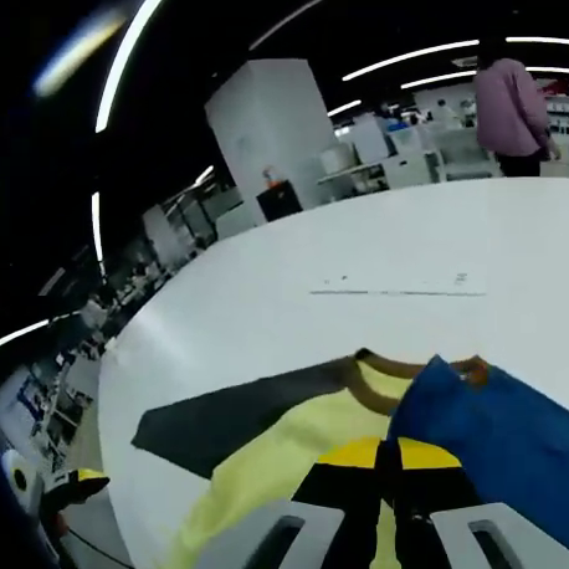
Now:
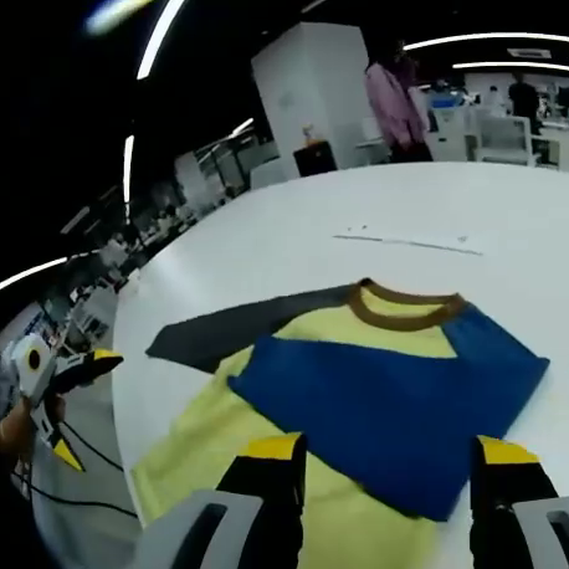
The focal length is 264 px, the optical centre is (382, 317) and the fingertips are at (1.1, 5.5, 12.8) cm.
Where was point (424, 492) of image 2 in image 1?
out of view
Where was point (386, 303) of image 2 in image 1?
[394, 380]
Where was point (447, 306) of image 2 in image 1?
[470, 375]
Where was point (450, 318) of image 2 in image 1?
[474, 390]
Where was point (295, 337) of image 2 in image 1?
[290, 435]
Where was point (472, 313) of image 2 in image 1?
[501, 380]
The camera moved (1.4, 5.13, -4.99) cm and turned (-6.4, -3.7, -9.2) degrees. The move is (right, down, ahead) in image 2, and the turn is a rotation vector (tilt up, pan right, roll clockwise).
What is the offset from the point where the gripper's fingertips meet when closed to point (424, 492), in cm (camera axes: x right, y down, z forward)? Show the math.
Match in image 1: out of view, so can't triangulate
Estimated depth ~ 14.5 cm
Right of the camera ~ 2.7 cm
Down from the camera ~ 11.6 cm
From the fingertips = (right, down, depth) - fingertips = (2.7, 11.6, 14.5) - (1.1, 5.5, 12.8) = (1.6, 6.1, 1.7) cm
Between the fingers? no
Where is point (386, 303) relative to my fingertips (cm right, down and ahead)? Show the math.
Match in image 1: (394, 380)
Lens distortion: small
Corrected for the turn = (394, 380) rotated by (6.4, 3.7, 9.2) degrees = (403, 352)
Disparity in y = 352 - 303 = 49 px
Pixels from centre = 352 - 317 = 35 px
Depth = (focal length * move down - pixels from centre * move ahead) / disparity = (264 * 5.13 - 35 * (-4.99)) / 49 = (1354.32 - (-174.65)) / 49 = 1528.97 / 49 = 31.2 cm
Right of the camera = (x - centre x) * depth / focal length = (386 - 382) * 31.2 / 264 = 0.5 cm
Down from the camera = (y - centre y) * depth / focal length = (303 - 317) * 31.2 / 264 = -1.7 cm
From the fingertips = (right, down, depth) - fingertips = (0.5, -1.7, 31.2) - (1.1, 5.5, 12.8) = (-0.6, -7.2, 18.4) cm
Between the fingers? no
